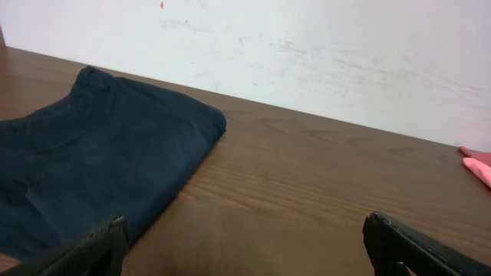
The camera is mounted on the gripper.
Query: Could you work out how far sideways the hand needs to shift to line up with the black garment seen at (103,154) (cm)? A rough figure will do. Answer in a sentence.
Result: Measured sideways from the fingers, the position of the black garment seen at (103,154) is 17 centimeters left.
Query: Along the line the hand is pointing, how far ahead of the fingertips does the black garment seen at (103,154) lie (cm)? A rough figure will do. Answer in a sentence.
Result: The fingertips would draw level with the black garment seen at (103,154) after a forward move of 18 centimeters.
